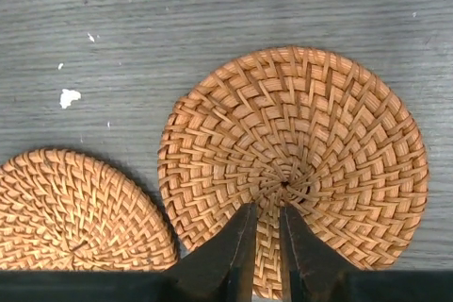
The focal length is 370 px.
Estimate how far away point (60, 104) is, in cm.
15.5
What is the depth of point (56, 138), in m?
0.16
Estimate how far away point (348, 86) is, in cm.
13.3
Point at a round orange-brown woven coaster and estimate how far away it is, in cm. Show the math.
Position in the image: (298, 125)
Edges: (165, 204), (418, 131)
Span in the image = sqrt((418 - 165)^2 + (204 - 131)^2) = 263 px
Actual span ≈ 10.2 cm
Distance from the camera = focal length * actual span / span in the image = 370 * 10.2 / 263 = 14.3 cm
